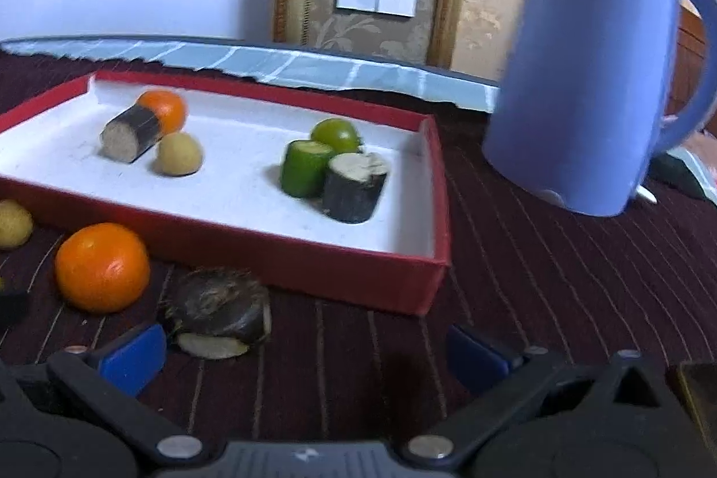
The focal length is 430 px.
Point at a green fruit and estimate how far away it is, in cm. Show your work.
Position in the image: (333, 131)
Edges: (318, 123), (359, 147)
Size in pixels = sqrt((359 - 318)**2 + (147 - 123)**2) = 48 px
Actual size ~ 3.3 cm
Depth = focal length * actual size / size in pixels = 430 * 3.3 / 48 = 29.6 cm
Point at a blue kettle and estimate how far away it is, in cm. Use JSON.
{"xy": [575, 129], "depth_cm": 27.2}
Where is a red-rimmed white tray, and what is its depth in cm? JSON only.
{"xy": [36, 155], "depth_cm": 28.9}
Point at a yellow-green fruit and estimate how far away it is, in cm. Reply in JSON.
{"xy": [8, 225], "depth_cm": 19.3}
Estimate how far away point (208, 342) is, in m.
0.157
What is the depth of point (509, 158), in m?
0.323
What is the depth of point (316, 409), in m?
0.150
